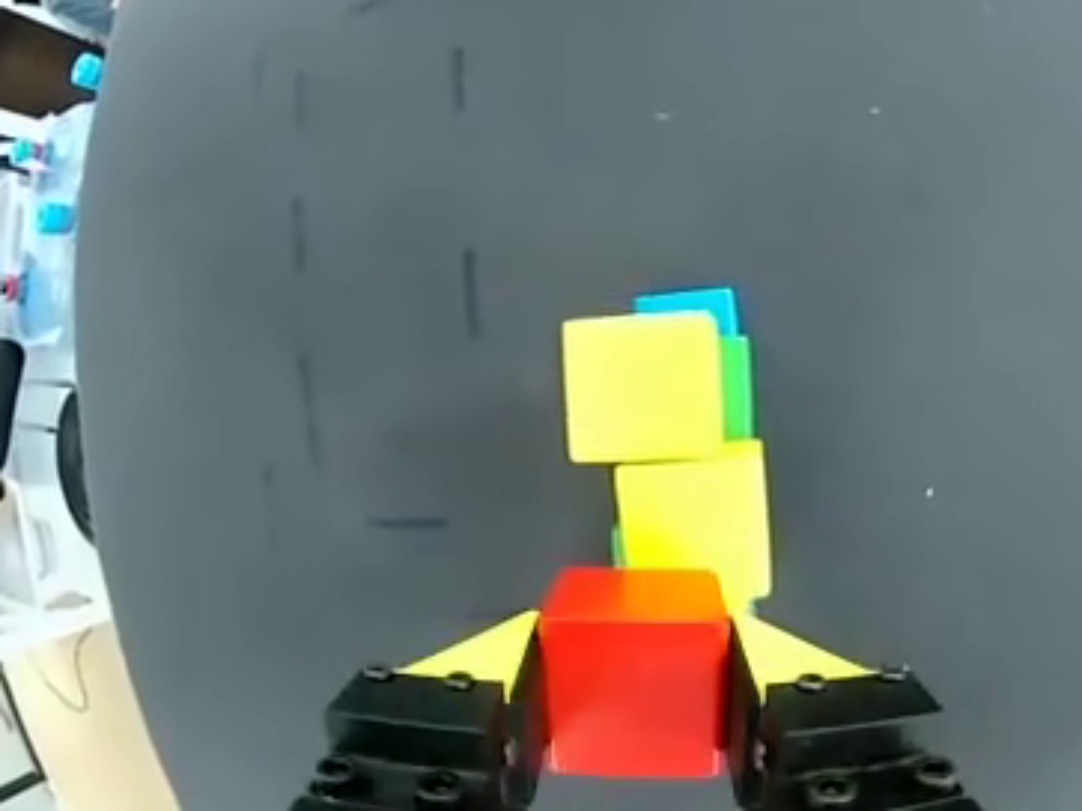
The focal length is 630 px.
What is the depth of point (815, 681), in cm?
8.0
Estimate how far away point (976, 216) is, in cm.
19.4
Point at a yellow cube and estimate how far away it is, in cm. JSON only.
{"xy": [639, 371], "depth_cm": 12.6}
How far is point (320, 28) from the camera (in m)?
0.242
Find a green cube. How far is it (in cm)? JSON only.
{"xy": [737, 356], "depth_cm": 15.8}
